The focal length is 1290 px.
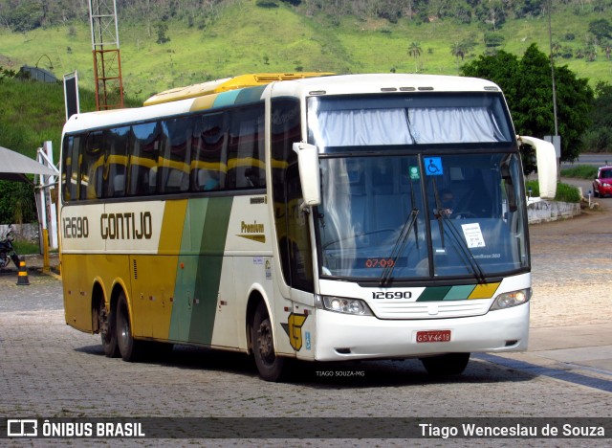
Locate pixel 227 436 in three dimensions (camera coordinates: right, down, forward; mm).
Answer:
(-585, 1578, 9562)

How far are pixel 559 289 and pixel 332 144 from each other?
45.1ft

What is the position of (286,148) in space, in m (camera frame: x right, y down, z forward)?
(-0.20, -0.77, 13.27)

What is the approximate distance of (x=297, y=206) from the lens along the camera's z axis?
13.0 metres

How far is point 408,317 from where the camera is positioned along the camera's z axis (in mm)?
12672

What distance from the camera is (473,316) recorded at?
12.9 metres

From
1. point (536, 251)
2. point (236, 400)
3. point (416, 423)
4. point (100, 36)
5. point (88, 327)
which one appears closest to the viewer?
point (416, 423)

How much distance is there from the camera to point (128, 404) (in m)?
11.7

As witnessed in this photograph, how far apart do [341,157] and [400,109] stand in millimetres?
911

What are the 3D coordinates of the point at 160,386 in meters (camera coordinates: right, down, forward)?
(-1.55, 1.72, 13.70)

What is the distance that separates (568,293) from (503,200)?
12117mm

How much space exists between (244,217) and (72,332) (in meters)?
9.77

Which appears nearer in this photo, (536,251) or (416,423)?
(416,423)

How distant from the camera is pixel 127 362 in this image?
59.5 feet

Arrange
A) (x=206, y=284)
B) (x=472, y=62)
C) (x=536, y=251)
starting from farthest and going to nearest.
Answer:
(x=472, y=62) → (x=536, y=251) → (x=206, y=284)

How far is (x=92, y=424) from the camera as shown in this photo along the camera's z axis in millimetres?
10164

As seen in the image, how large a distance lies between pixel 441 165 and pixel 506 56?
64695 mm

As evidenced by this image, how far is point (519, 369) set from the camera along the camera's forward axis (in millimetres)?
14938

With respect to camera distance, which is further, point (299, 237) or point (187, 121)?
point (187, 121)

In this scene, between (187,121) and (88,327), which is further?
(88,327)

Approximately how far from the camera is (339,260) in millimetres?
12703

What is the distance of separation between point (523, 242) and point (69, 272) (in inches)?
376

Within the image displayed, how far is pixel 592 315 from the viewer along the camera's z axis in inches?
824
